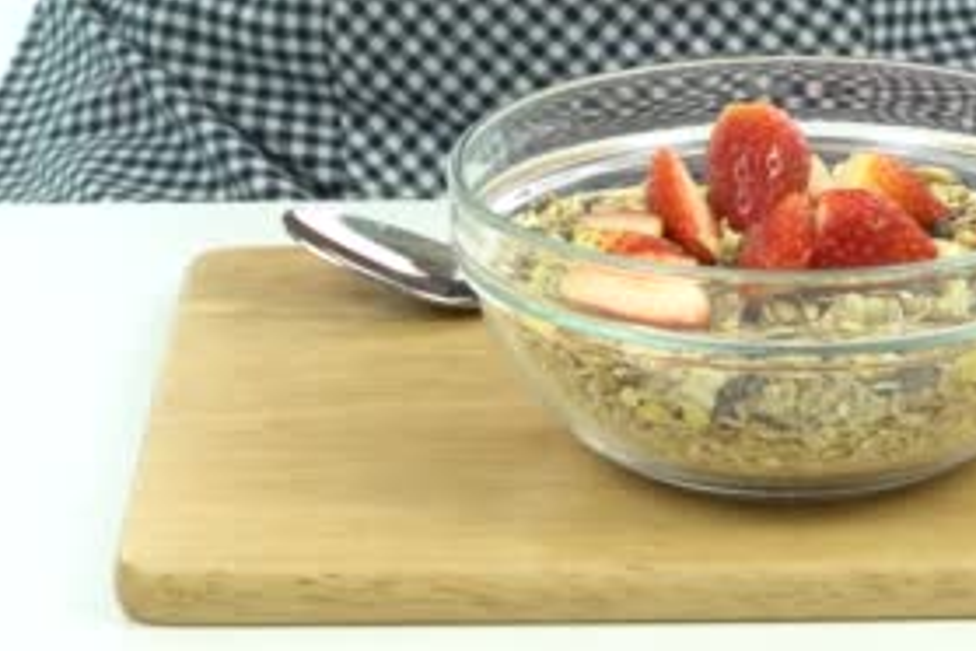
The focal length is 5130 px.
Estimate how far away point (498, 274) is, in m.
1.353
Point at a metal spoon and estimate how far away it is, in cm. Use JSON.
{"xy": [383, 253], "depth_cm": 150.2}
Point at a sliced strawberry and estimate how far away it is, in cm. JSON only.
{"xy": [638, 295], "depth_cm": 132.1}
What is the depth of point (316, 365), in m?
1.453
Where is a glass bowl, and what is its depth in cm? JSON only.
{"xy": [792, 330], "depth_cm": 131.4}
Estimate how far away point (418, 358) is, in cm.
145.9
